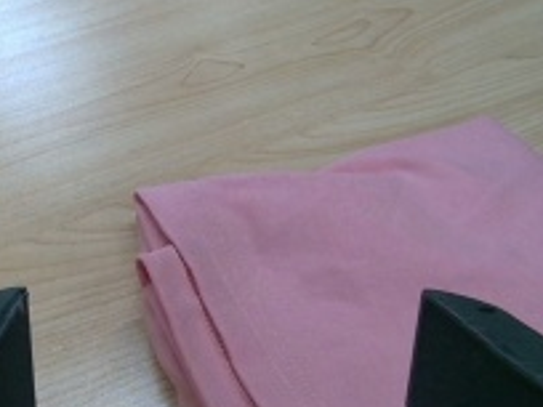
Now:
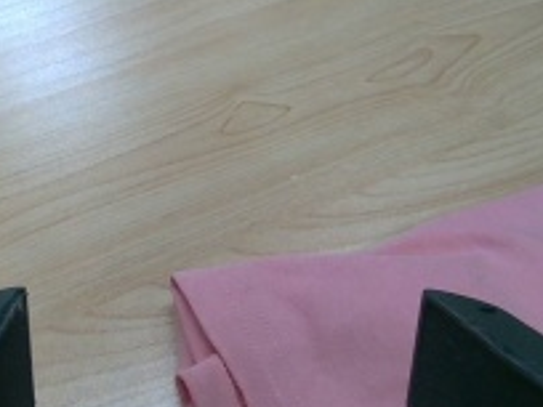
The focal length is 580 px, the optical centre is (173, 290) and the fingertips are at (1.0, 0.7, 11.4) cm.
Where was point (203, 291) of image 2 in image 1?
[162, 201]
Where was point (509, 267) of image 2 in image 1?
[423, 182]
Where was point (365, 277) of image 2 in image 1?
[301, 187]
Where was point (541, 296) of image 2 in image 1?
[448, 204]
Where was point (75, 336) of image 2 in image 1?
[49, 246]
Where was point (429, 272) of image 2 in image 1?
[356, 185]
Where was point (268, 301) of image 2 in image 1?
[218, 207]
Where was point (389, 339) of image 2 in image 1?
[319, 235]
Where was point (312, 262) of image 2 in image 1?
[256, 177]
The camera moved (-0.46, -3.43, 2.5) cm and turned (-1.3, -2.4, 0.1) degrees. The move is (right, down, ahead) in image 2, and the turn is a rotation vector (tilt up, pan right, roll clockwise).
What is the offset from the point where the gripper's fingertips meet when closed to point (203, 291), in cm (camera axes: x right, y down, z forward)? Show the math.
Same point in image 1: (162, 201)
Lens distortion: small
Without the rotation = (162, 201) rotated by (1.3, 2.4, -0.1) degrees = (186, 187)
Shift in y = 187 - 291 = -104 px
Pixels from centre = 187 - 290 = -103 px
Depth = (focal length × move down - pixels from centre × move ahead) / shift = (580 × (-3.43) - (-103) × 2.5) / (-104) = (-1989.4 - (-257.5)) / (-104) = -1731.9 / (-104) = 16.7 cm
Right of the camera = (x - centre x) × depth / focal length = (203 - 173) × 16.7 / 580 = 0.9 cm
Down from the camera = (y - centre y) × depth / focal length = (291 - 290) × 16.7 / 580 = 0.0 cm
Offset = (right, down, depth) - fingertips = (0.9, 0.0, 16.7) - (1.0, 0.7, 11.4) = (-0.1, -0.7, 5.3) cm
If I closed now, would that point be between the fingertips? no
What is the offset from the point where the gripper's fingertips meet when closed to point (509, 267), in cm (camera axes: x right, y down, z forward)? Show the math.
Same point in image 1: (423, 182)
Lens distortion: small
Without the rotation = (423, 182) rotated by (1.3, 2.4, -0.1) degrees = (453, 166)
Shift in y = 166 - 267 = -101 px
Pixels from centre = 166 - 290 = -124 px
Depth = (focal length × move down - pixels from centre × move ahead) / shift = (580 × (-3.43) - (-124) × 2.5) / (-101) = (-1989.4 - (-310)) / (-101) = -1679.4 / (-101) = 16.6 cm
Right of the camera = (x - centre x) × depth / focal length = (509 - 173) × 16.6 / 580 = 9.6 cm
Down from the camera = (y - centre y) × depth / focal length = (267 - 290) × 16.6 / 580 = -0.7 cm
Offset = (right, down, depth) - fingertips = (9.6, -0.7, 16.6) - (1.0, 0.7, 11.4) = (8.6, -1.4, 5.2) cm
If I closed now, would that point be between the fingertips? no
